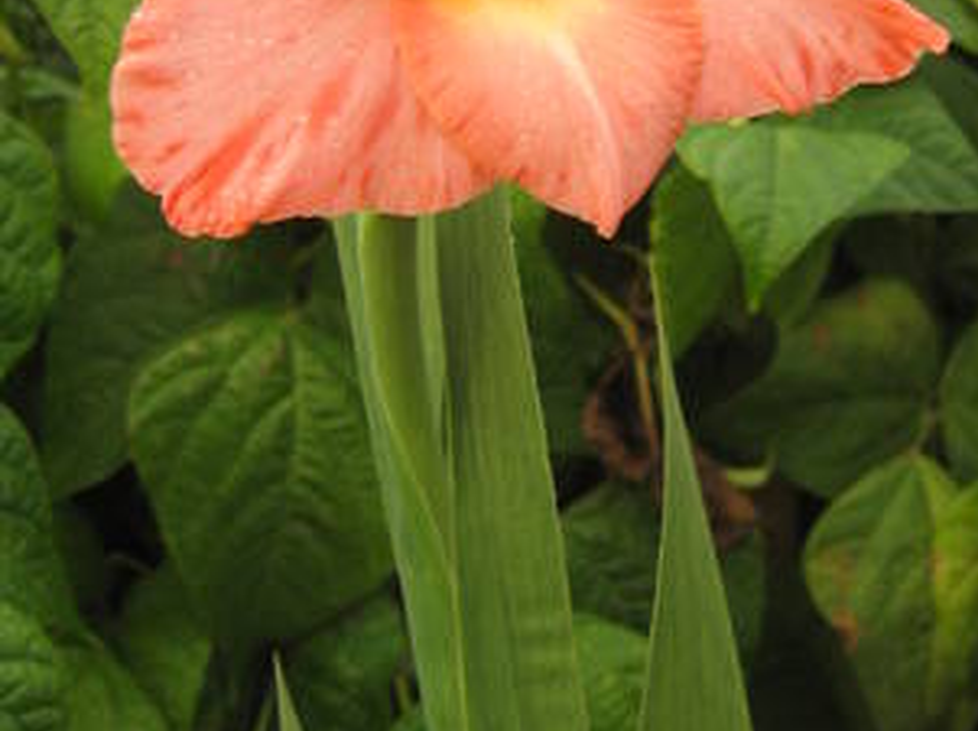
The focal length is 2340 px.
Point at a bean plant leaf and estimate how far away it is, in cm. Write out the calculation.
Location: (261, 475)
Edge pixels: (225, 316), (297, 635)
Size in pixels = √((297 − 225)² + (635 − 316)²) = 327 px
Physical size ≈ 7.5 cm
Depth = focal length × physical size / size in pixels = 2340 × 7.5 / 327 = 53.7 cm
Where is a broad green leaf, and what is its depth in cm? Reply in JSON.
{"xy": [690, 703], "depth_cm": 37.5}
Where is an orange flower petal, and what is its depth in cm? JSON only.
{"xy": [277, 43], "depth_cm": 29.4}
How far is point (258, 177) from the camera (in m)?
0.290
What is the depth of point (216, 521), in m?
0.535
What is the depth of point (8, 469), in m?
0.497
